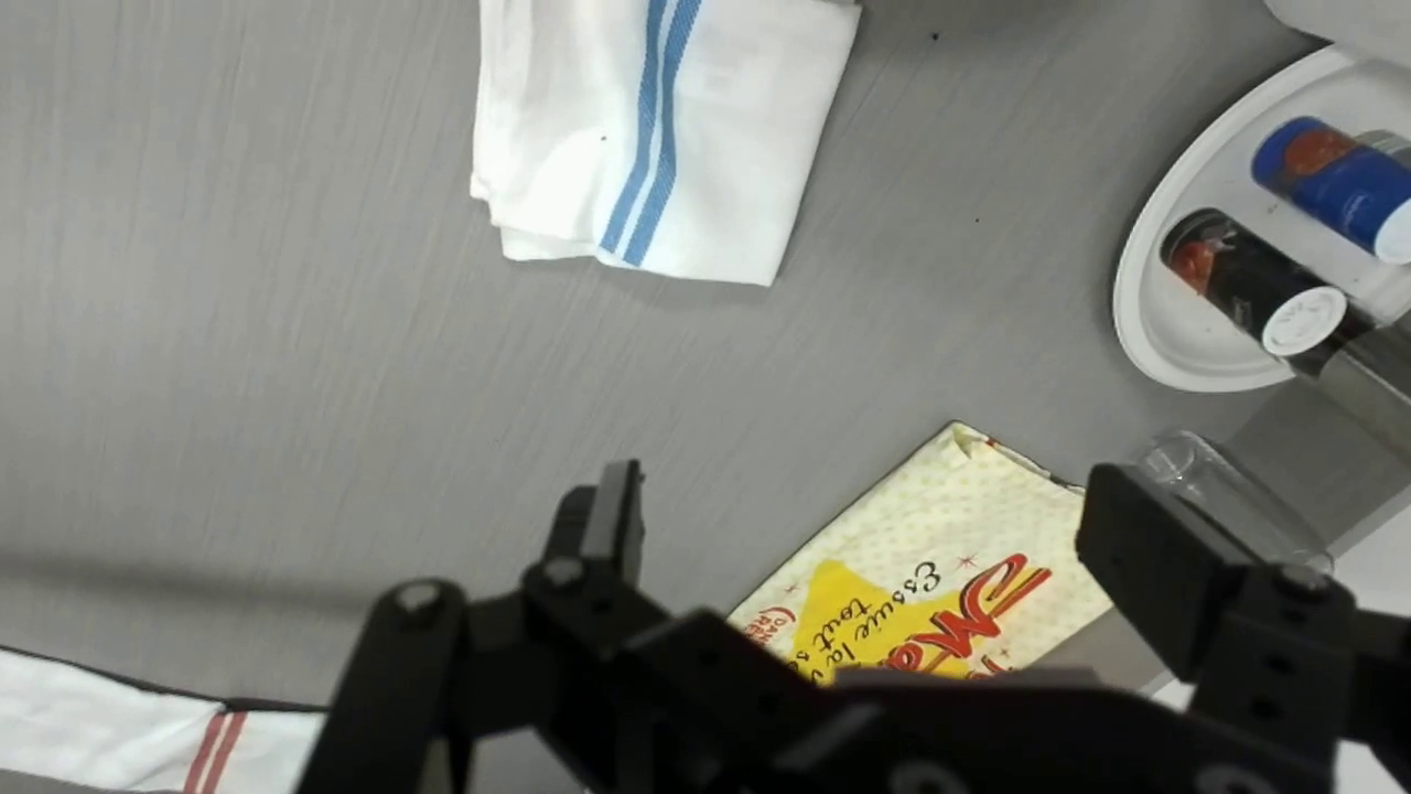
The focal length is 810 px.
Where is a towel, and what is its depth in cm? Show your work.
Location: (654, 100)
Edge pixels: (475, 126), (817, 144)
Span in the image = √((817 − 475)² + (144 − 126)²) = 342 px
Real span ≈ 16.2 cm
Depth = focal length × real span ÷ span in the image = 810 × 16.2 ÷ 342 = 38.4 cm
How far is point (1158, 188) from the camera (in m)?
0.437
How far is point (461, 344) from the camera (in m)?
0.454
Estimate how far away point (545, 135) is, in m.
0.375
